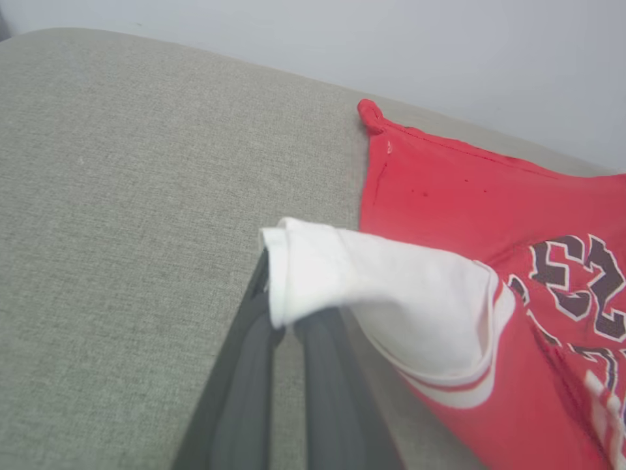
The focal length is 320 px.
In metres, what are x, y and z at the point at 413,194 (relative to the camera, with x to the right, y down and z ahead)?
(0.083, -0.034, 0.267)

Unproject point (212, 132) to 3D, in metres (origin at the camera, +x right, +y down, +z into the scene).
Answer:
(-0.084, -0.085, 0.259)

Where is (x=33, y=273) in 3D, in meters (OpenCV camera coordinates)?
(-0.145, 0.020, 0.158)

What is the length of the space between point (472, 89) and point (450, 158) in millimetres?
368

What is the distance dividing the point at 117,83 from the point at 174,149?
0.375 feet

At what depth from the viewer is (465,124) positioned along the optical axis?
0.414 metres

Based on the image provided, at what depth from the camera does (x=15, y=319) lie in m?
0.145

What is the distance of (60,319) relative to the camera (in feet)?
0.491

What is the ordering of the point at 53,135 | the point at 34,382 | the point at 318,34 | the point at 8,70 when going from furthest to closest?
the point at 318,34 → the point at 8,70 → the point at 53,135 → the point at 34,382

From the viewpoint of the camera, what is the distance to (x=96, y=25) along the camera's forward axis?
55.7cm

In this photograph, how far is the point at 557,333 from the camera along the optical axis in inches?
8.45

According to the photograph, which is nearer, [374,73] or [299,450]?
[299,450]

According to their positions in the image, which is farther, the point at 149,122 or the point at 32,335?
the point at 149,122

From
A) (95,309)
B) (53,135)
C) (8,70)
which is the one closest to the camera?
(95,309)

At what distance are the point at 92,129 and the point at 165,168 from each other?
0.071m

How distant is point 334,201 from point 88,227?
16.0 centimetres

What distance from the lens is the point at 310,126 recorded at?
0.303 metres

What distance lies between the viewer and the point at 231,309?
17.2 centimetres

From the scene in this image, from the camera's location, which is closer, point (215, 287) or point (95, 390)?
point (95, 390)

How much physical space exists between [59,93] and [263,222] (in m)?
0.217

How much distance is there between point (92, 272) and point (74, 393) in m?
0.060

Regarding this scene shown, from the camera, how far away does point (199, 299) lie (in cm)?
17.1

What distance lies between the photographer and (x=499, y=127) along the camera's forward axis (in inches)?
24.91
